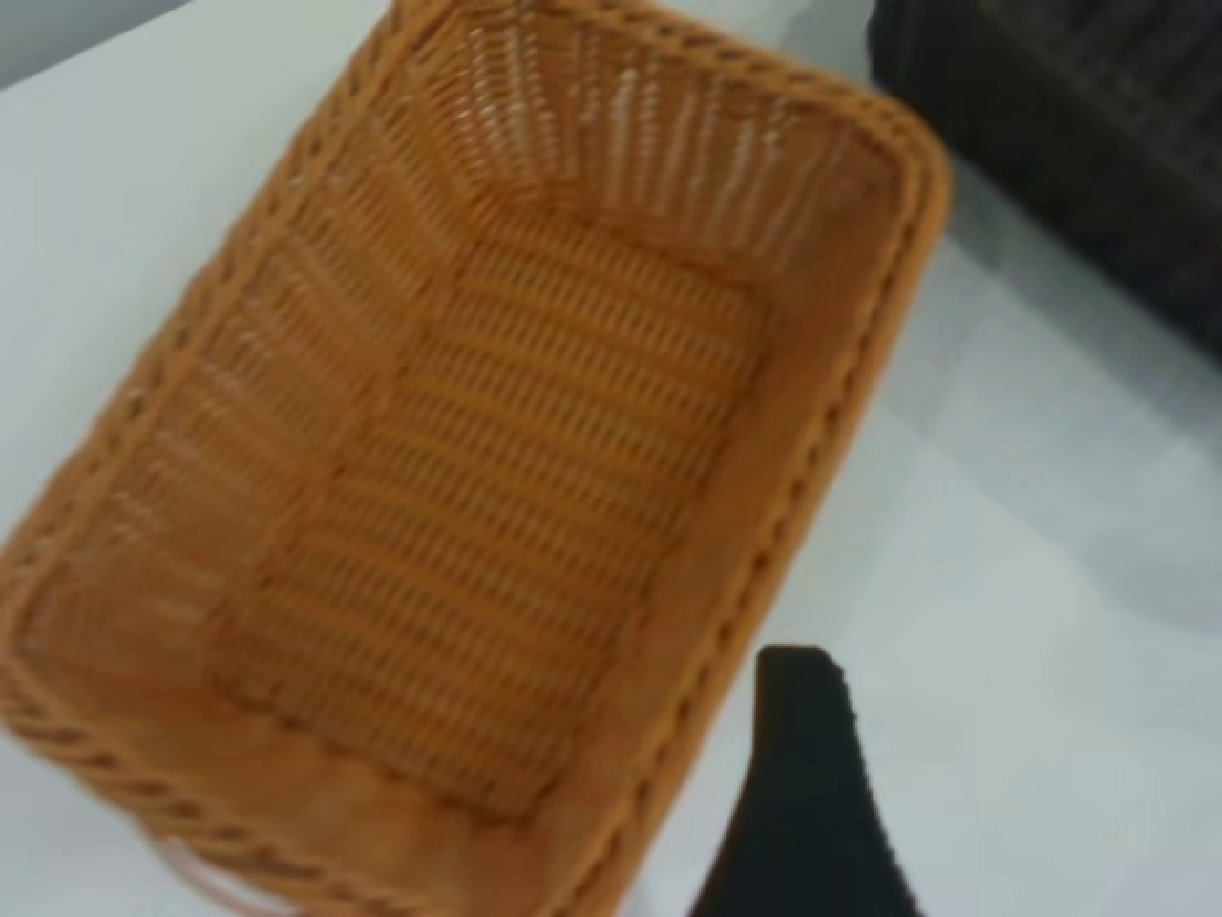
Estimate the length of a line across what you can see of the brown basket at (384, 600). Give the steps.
Physical span ≈ 20.3 cm
Edge pixels: (184, 302), (772, 592)
Span in the image = √((772 - 184)² + (592 - 302)²) = 656 px
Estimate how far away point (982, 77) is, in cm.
43.7
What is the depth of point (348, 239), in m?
0.411
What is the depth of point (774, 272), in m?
0.450
